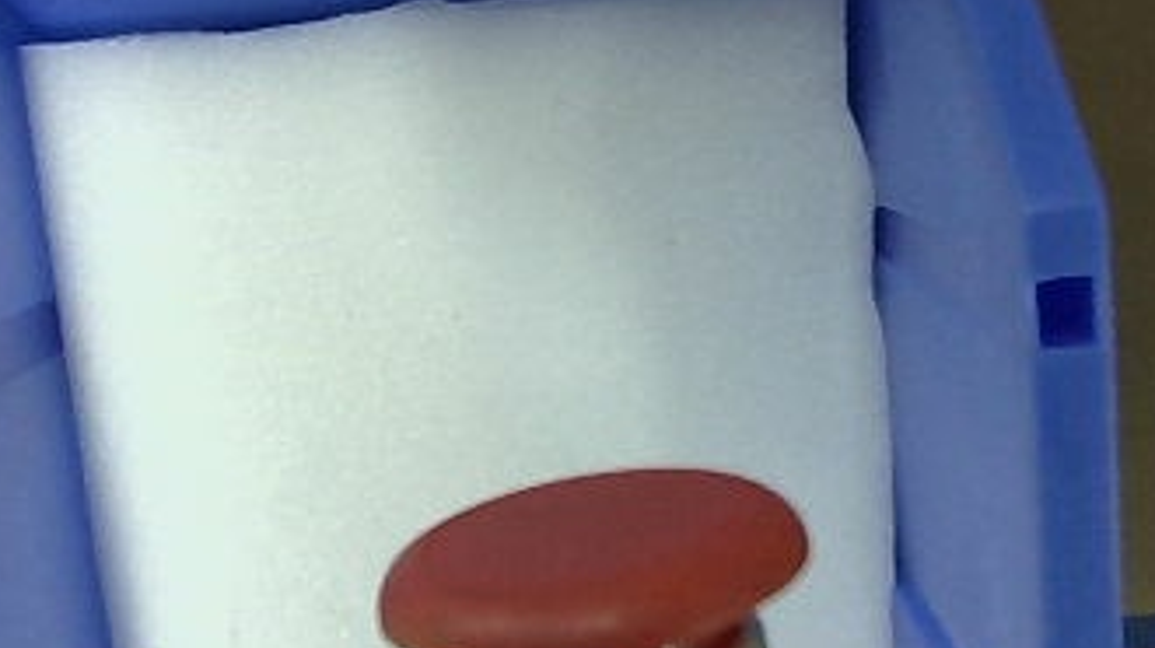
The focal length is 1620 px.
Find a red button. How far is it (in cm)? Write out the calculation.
Pixel: (579, 590)
Endpoints: (382, 620), (804, 559)
Size in pixels = √((804 - 382)² + (620 - 559)²) = 426 px
Physical size ≈ 4.0 cm
Distance from the camera = focal length × physical size / size in pixels = 1620 × 4.0 / 426 = 15.2 cm
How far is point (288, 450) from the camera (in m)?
0.347
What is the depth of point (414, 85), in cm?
33.5
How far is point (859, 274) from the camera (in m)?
0.340
